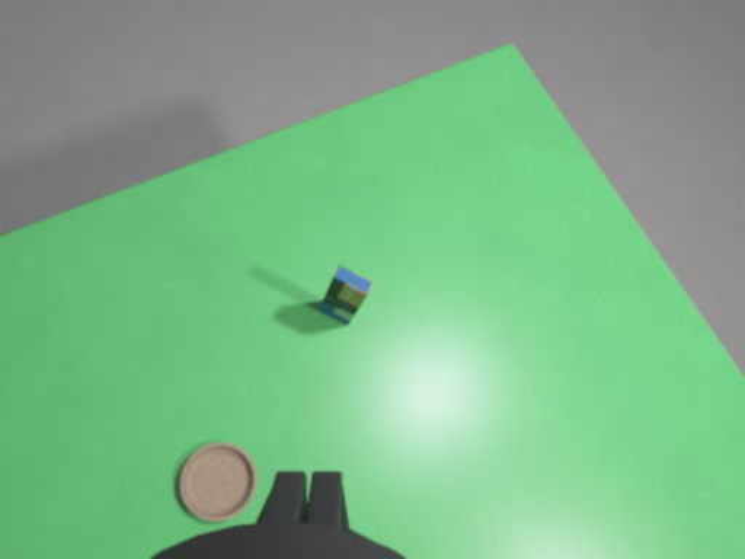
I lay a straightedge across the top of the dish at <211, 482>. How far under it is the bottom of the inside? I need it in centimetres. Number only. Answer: 0.6
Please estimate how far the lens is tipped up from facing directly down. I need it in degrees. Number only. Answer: 23
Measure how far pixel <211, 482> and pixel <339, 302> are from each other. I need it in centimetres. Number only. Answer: 15.1
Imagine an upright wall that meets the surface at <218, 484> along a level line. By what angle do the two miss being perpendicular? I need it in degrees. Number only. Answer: 0
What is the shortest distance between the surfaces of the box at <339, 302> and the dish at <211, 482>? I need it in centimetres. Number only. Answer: 11.6
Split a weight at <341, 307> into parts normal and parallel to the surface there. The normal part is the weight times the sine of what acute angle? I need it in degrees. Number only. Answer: 0
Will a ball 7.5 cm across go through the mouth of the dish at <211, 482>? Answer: no
